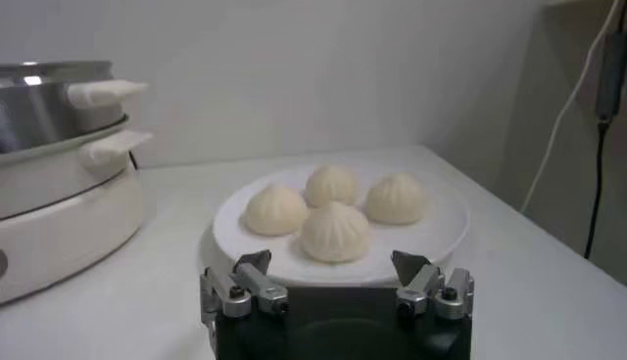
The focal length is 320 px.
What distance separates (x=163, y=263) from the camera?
15.19 inches

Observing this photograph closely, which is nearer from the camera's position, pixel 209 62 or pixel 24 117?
pixel 24 117

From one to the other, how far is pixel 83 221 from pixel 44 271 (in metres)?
0.057

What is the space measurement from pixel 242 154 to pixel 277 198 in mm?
333

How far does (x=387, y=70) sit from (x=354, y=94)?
0.080 meters

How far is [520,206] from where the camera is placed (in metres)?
0.782

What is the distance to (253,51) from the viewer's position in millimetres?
619

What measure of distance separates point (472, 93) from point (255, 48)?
0.456 m

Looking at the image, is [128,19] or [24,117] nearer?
[24,117]

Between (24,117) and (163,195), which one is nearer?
(24,117)

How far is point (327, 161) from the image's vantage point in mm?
672

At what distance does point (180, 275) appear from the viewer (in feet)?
1.194

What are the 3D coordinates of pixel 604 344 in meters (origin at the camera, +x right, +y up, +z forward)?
(0.227, -0.129, 0.253)

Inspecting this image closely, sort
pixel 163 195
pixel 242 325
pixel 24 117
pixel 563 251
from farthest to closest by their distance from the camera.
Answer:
pixel 163 195
pixel 563 251
pixel 24 117
pixel 242 325

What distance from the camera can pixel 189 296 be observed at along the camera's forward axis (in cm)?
32.5

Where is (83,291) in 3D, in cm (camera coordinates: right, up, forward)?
(-25.0, -11.8, 34.1)

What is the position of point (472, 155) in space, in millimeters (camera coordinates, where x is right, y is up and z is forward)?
(353, 60, 725)

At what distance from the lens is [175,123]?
0.664 m

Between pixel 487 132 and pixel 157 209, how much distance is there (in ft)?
2.233

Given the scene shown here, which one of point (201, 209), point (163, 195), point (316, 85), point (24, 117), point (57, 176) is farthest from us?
point (316, 85)

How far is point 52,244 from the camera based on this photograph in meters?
0.318

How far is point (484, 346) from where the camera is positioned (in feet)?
0.834

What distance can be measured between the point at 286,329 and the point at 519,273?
0.311m
